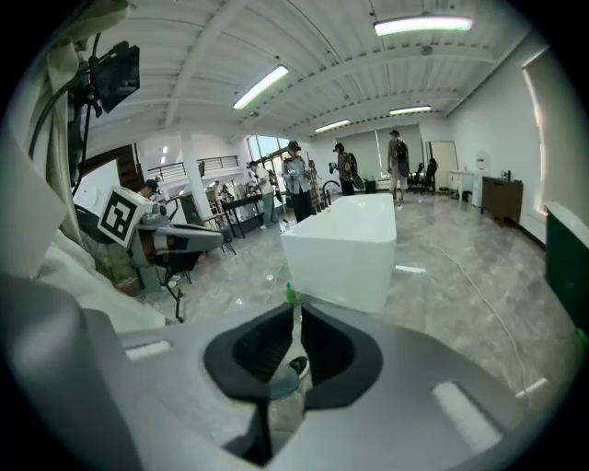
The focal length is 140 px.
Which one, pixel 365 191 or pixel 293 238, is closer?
pixel 293 238

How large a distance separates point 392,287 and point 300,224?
96.2 centimetres

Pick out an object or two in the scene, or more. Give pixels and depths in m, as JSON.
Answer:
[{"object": "long white table", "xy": [344, 248], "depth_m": 0.777}]

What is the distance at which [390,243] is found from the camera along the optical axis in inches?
24.55

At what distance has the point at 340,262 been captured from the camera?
83.1 cm

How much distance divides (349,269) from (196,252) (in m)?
0.803

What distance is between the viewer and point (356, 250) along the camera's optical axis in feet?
2.407

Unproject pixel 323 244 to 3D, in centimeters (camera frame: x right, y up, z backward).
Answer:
(17.5, -6.0, -85.4)

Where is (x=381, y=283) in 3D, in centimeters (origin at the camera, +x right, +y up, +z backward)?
(50.4, -28.9, -71.3)

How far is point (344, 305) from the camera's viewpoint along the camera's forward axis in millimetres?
941

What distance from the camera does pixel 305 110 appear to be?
3.112 metres

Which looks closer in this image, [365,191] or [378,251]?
[378,251]

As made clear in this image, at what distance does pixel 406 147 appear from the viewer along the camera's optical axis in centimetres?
266.3

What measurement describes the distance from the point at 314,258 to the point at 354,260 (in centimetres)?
28.3

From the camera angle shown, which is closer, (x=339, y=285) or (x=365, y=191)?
(x=339, y=285)

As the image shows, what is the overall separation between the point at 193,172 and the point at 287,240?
247.8 centimetres

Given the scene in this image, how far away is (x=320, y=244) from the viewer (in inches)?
34.17

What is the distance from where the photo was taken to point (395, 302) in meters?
0.840
